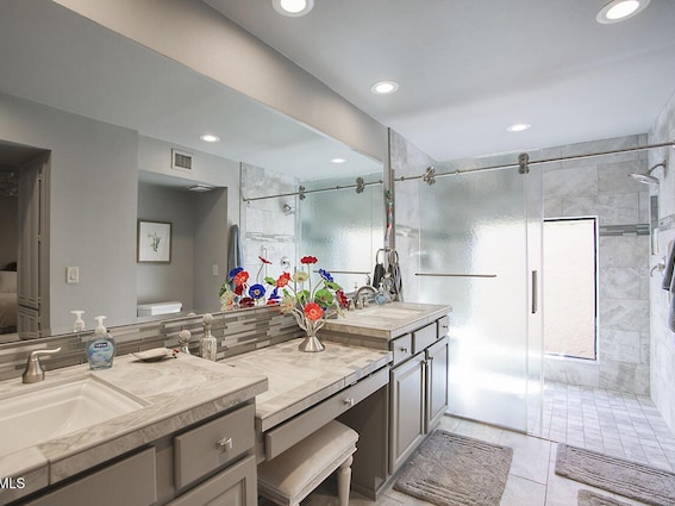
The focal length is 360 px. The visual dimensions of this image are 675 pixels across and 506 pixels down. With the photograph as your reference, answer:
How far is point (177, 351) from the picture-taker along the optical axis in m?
1.41

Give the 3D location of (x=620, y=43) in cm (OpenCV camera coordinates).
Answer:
(148, -110, 195)

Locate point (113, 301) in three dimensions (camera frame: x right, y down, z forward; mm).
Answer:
(-842, 183, 1311)

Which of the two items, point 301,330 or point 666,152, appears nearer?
point 301,330

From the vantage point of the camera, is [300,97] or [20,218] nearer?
[20,218]

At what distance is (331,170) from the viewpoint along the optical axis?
250 cm

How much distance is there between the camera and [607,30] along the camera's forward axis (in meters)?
1.84

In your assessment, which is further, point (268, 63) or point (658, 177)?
point (658, 177)

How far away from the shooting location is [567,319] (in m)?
4.13

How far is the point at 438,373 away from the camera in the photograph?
2.68 m

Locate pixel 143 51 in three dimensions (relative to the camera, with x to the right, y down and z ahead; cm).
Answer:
(-74, -77, 133)

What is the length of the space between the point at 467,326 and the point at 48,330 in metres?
2.86

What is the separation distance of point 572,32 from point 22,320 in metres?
2.65

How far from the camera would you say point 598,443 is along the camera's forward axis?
2700 millimetres

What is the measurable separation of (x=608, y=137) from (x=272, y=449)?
4227mm

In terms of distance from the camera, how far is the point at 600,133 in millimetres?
3532

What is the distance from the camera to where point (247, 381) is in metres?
1.07

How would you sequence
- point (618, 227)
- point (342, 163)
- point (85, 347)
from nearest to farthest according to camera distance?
point (85, 347) < point (342, 163) < point (618, 227)

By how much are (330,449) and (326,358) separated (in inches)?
15.3

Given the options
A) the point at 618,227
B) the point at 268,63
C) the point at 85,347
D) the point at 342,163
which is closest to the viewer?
the point at 85,347

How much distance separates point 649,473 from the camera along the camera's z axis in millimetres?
2315

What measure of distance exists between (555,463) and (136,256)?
9.12 ft

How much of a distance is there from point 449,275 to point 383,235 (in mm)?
705
